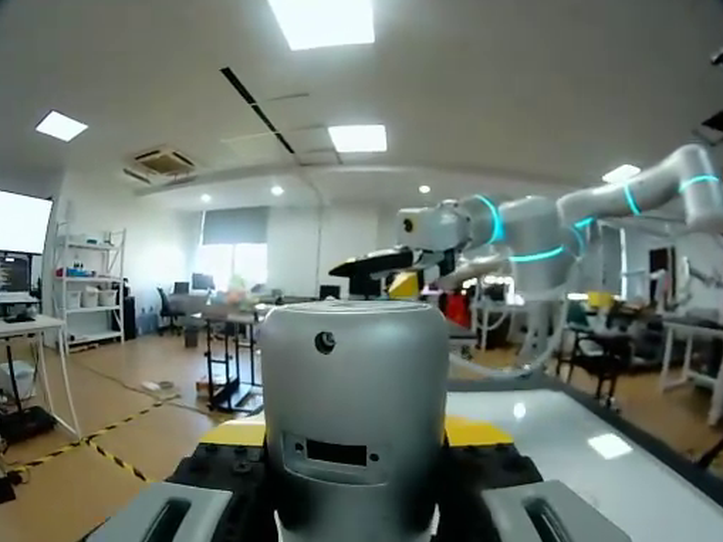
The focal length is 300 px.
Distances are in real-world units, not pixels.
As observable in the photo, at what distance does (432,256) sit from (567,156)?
369.2 cm

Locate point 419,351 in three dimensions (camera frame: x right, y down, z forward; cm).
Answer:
(1.4, 1.9, 7.1)

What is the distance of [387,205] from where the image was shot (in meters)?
5.245

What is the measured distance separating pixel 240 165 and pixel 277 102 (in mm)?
1683

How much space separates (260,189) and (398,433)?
16.001 ft

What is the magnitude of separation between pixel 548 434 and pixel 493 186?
4347 mm

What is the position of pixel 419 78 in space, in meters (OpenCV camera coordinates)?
(0.467, -1.574, 2.057)

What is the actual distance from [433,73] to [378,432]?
2544 millimetres

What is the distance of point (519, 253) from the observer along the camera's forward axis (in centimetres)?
46.0

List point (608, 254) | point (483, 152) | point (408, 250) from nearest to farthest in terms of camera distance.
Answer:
point (408, 250) < point (483, 152) < point (608, 254)

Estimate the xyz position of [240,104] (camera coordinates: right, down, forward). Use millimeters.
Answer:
(-1117, -1575, 2339)

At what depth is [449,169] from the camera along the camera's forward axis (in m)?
3.761

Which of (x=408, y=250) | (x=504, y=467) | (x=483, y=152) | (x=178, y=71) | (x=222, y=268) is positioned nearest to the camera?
(x=504, y=467)

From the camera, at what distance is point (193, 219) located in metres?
5.527

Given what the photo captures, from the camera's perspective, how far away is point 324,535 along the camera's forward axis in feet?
0.199

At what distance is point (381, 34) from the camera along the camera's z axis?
5.157ft

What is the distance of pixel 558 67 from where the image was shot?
59.43 inches

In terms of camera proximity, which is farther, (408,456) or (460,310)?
(460,310)

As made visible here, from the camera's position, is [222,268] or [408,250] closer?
[408,250]

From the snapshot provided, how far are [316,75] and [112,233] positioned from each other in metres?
4.105

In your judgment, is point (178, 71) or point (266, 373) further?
point (178, 71)

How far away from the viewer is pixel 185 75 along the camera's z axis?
175.0cm

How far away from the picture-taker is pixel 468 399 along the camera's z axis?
1.782 ft
